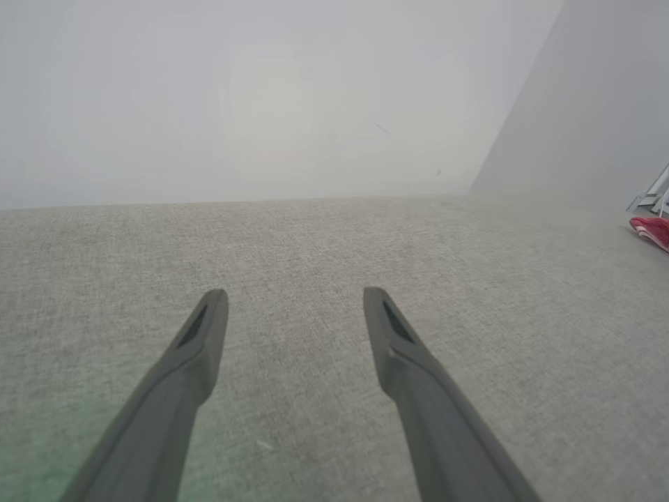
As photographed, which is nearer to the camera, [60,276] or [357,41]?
[60,276]

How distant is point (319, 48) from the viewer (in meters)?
0.369

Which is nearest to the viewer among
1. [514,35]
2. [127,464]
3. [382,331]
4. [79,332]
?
[127,464]

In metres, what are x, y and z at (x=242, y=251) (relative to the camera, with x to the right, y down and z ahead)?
(-0.052, 0.000, 0.188)

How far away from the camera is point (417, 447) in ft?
0.229

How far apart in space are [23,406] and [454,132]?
59.4 centimetres

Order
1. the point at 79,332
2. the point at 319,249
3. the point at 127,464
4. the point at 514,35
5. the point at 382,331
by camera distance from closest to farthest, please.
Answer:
1. the point at 127,464
2. the point at 382,331
3. the point at 79,332
4. the point at 319,249
5. the point at 514,35

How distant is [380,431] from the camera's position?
121 mm

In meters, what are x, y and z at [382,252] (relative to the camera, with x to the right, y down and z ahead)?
(0.029, 0.001, 0.212)

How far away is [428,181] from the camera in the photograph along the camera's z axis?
60.1 cm

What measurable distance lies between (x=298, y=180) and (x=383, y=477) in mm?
396

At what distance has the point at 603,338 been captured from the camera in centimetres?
18.7

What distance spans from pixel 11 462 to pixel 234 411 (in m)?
0.065

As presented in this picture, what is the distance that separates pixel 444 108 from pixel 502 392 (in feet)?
1.533

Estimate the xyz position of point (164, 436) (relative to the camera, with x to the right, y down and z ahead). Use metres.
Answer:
(-0.031, 0.034, 0.059)

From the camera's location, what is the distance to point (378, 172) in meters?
0.530

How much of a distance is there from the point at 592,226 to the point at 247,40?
376 mm

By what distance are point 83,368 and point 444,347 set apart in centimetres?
14.6

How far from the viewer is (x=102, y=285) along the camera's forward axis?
147 millimetres

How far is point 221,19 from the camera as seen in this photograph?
30.5 cm

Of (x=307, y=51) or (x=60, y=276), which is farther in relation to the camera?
(x=307, y=51)

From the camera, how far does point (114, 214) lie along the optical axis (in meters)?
0.197

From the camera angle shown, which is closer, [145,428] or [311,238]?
[145,428]
